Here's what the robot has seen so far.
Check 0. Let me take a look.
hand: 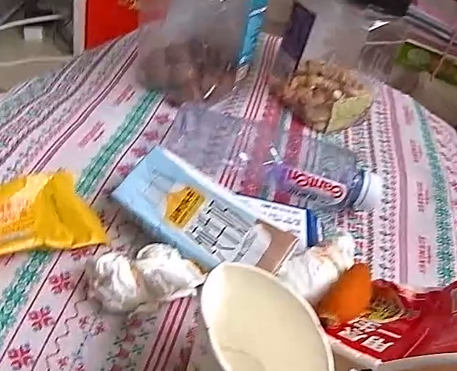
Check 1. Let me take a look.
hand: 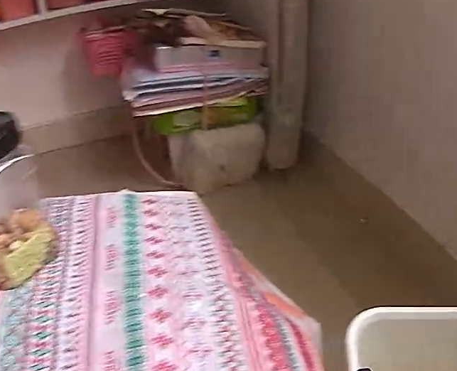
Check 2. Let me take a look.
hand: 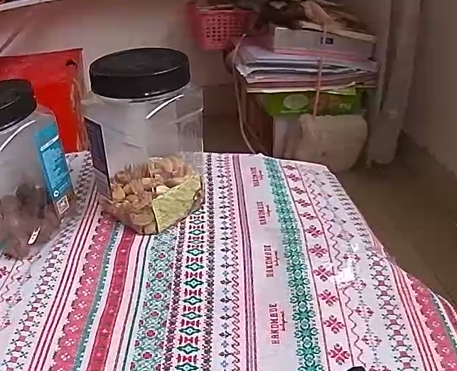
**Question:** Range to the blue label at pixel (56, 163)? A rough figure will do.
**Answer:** around 41 cm

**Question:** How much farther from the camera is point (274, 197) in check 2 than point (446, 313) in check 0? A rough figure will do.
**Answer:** 25 cm

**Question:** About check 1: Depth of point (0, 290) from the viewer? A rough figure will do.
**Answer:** around 41 cm

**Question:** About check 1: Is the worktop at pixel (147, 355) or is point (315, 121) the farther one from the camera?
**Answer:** point (315, 121)

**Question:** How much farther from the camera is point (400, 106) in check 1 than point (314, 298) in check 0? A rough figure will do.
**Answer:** 54 cm

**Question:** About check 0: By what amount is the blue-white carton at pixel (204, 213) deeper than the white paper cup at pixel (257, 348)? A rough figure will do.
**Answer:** around 9 cm

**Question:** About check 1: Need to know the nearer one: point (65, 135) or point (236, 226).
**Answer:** point (236, 226)

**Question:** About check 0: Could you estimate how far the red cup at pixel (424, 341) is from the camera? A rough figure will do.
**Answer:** around 21 cm

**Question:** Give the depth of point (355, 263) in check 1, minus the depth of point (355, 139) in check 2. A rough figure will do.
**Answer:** -17 cm

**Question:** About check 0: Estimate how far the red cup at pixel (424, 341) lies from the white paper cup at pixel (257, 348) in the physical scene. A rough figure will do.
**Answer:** around 10 cm

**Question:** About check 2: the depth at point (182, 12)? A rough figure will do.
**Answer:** around 119 cm

